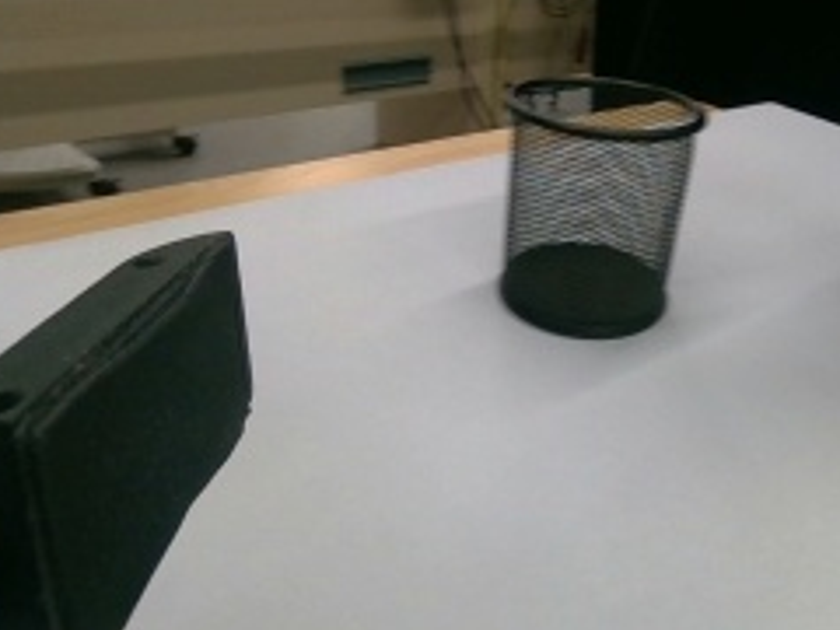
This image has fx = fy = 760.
Query: I'd like to know the width of the cup at (600, 131).
1: 16.2 centimetres
2: 73.4 centimetres
3: 34.4 centimetres
4: 7.6 centimetres
Result: 4
Query: How long is the cup at (600, 131) in reality?
1: 6.0 centimetres
2: 54.9 centimetres
3: 12.6 centimetres
4: 26.3 centimetres
Result: 3
Query: Report the depth value at the cup at (600, 131).
1: 65.0 centimetres
2: 29.7 centimetres
Result: 2
